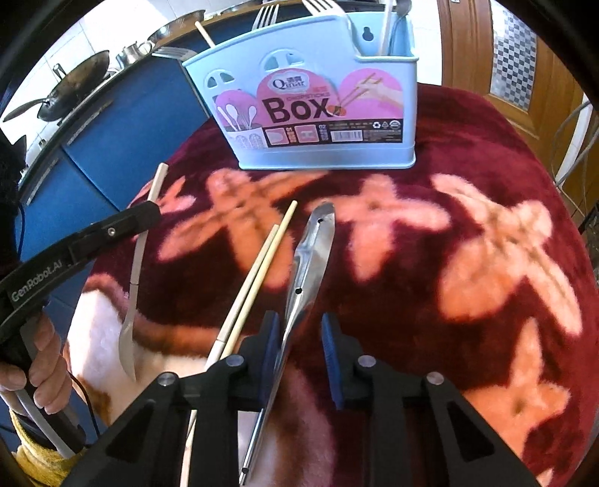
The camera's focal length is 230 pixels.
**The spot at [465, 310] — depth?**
Around 0.104 m

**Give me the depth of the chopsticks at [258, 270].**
Around 0.148 m

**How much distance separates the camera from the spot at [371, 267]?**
Around 0.133 m

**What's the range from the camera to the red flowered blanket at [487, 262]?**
Around 0.113 m

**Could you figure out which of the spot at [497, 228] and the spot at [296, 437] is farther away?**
The spot at [497, 228]

